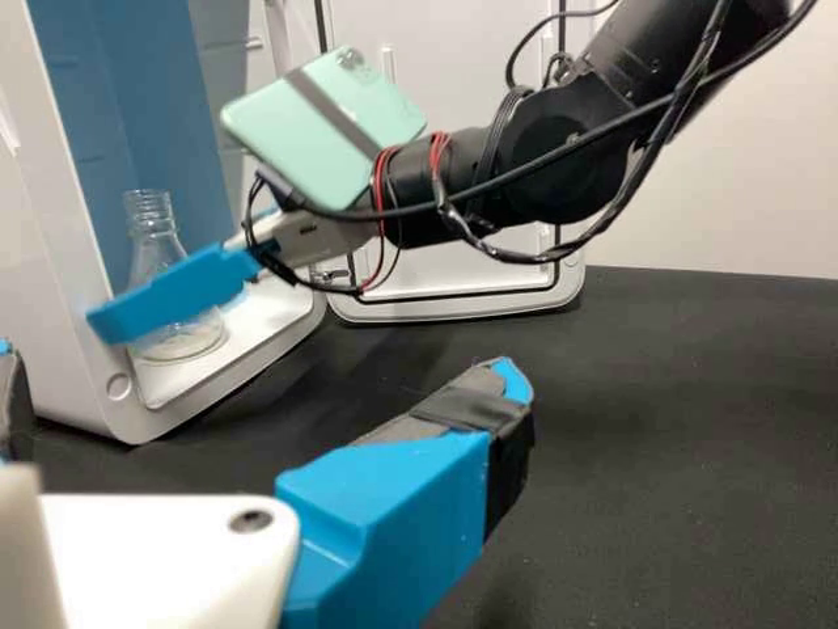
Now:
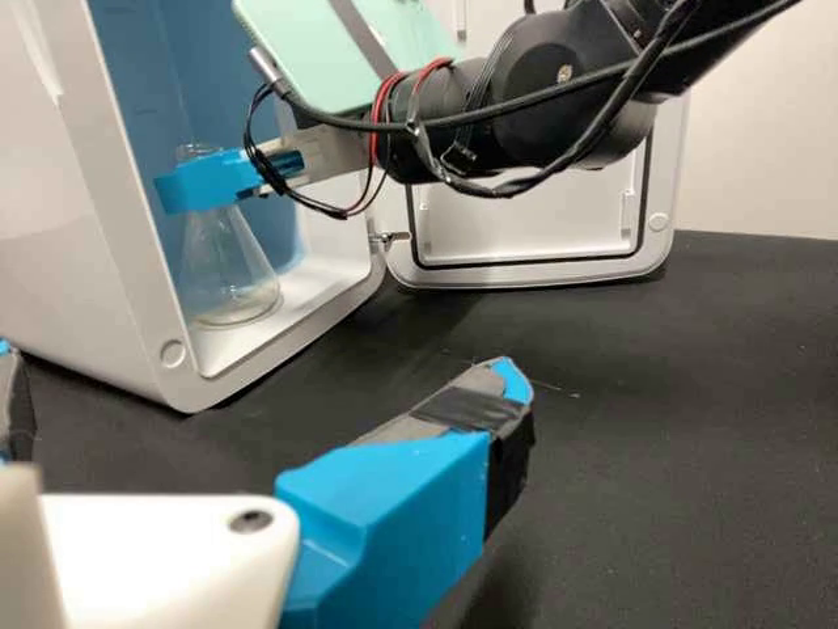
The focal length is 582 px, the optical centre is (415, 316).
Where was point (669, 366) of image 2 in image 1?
[581, 384]
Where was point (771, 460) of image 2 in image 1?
[664, 460]
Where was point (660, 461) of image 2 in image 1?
[571, 465]
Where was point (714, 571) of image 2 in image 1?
[612, 554]
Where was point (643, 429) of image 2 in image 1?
[557, 439]
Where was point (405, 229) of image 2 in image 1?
[344, 268]
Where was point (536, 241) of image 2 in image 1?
[465, 277]
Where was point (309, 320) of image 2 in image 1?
[253, 354]
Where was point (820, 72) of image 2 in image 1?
[702, 128]
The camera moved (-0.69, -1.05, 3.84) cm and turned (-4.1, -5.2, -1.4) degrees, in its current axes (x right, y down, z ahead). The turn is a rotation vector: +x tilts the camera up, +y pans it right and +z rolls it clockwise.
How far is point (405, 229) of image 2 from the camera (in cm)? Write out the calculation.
Same point in image 1: (344, 268)
Lens distortion: small
With the camera's turn undone = (344, 268) rotated by (4.1, 5.2, 1.4) degrees = (399, 225)
Shift in x = 399 - 405 = -6 px, too small to triangulate
Estimated depth ≈ 55.4 cm
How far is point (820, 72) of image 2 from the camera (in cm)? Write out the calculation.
Same point in image 1: (702, 128)
Lens distortion: too large to triangulate
Estimated depth ≈ 55.8 cm
